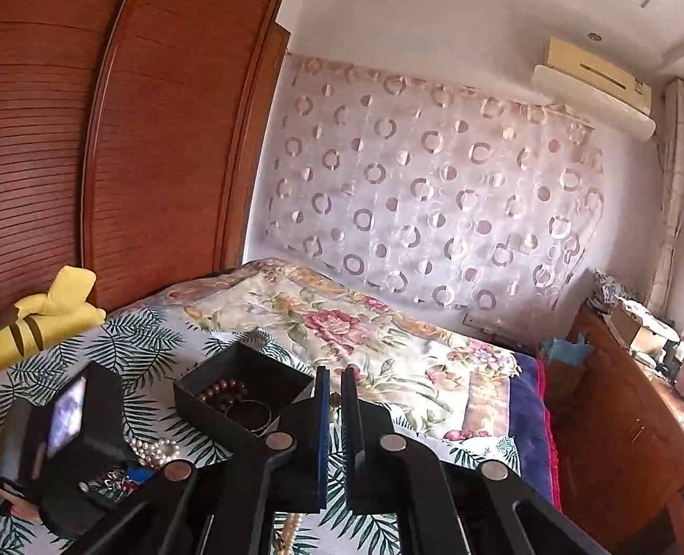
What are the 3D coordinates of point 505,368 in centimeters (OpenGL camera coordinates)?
(69.6, -37.7, -121.1)

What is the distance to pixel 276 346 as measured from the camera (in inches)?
37.62

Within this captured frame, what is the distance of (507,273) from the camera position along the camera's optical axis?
6.283 ft

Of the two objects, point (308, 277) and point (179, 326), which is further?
point (308, 277)

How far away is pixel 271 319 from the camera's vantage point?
3.902ft

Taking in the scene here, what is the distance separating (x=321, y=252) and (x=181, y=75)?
1629 mm

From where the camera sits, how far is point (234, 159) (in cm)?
135.9

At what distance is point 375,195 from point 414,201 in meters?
0.263

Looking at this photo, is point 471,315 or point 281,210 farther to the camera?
point 281,210

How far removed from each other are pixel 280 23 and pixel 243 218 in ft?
5.242

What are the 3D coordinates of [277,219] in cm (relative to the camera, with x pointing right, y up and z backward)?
(-49.2, 44.6, -243.4)

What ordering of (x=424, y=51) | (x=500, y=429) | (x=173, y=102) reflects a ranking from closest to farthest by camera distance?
(x=500, y=429) → (x=173, y=102) → (x=424, y=51)

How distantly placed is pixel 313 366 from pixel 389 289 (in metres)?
1.352

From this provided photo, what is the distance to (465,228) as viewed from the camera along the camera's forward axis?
1974mm

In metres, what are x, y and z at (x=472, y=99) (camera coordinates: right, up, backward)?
(0.842, 1.157, -1.745)

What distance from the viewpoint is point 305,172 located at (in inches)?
89.31

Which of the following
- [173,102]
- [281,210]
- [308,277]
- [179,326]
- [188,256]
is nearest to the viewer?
[179,326]

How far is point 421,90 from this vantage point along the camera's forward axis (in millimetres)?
1850

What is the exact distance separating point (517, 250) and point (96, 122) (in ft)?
7.249

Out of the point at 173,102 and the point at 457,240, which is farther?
the point at 457,240

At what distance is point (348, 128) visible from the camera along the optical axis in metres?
2.083

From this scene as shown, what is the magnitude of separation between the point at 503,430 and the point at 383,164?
5.729 ft

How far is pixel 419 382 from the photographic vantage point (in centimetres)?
103.6
